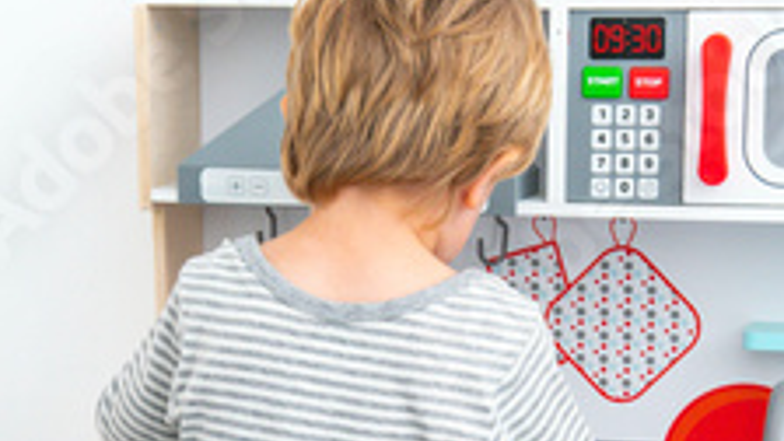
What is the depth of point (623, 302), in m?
2.14
